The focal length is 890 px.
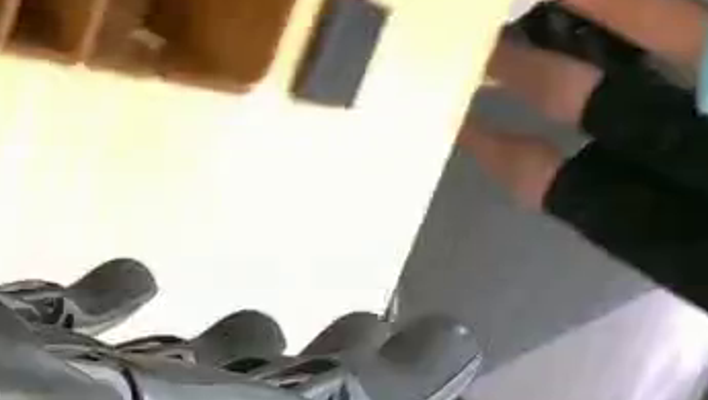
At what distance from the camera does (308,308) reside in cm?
68.1

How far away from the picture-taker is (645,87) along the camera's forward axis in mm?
1625

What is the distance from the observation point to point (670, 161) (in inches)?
62.53

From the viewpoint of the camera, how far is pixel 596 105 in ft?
5.488

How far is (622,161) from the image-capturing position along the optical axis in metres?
1.656

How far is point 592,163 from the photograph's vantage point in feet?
5.557

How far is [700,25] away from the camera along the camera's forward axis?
986 millimetres

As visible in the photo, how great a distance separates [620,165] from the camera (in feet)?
5.448
